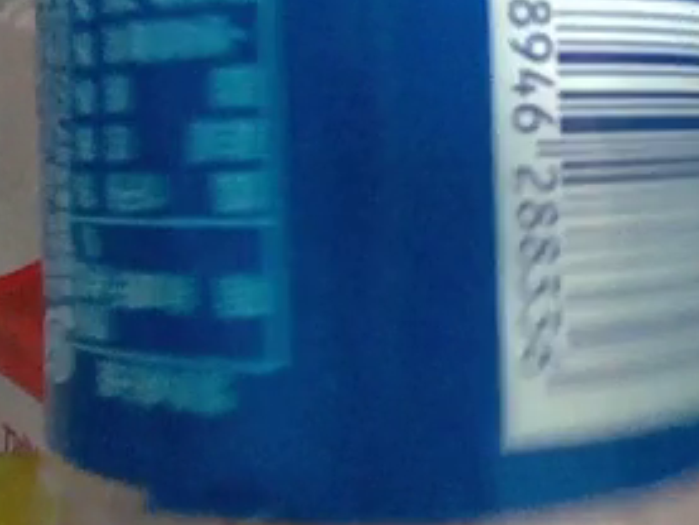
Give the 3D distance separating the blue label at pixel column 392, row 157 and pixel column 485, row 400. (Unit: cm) 1.9
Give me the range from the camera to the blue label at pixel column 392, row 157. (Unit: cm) 7.0
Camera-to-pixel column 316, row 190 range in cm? 7.1
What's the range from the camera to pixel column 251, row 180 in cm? 7.2
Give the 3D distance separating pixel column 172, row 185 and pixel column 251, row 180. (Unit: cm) 0.7
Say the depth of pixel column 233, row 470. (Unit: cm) 7.5
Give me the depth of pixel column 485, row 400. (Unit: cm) 7.3
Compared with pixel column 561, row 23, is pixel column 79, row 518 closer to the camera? no
